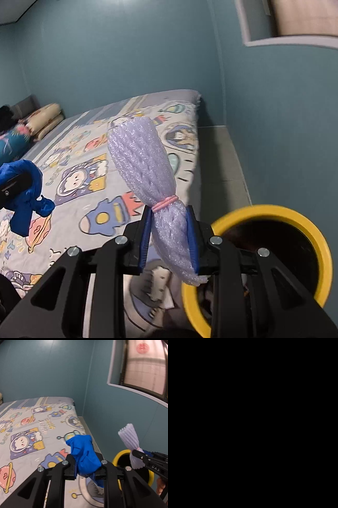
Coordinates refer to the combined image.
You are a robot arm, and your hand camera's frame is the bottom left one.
[INFO] more distant: the yellow-rimmed bin at [120, 455] or the cartoon space sheet at [23, 438]: The cartoon space sheet
[INFO] the crumpled blue glove at [84, 455] range from camera: 8cm
[INFO] the teal wall at [115, 417] observed depth: 74cm
[INFO] depth reading for point [92, 422]: 133cm
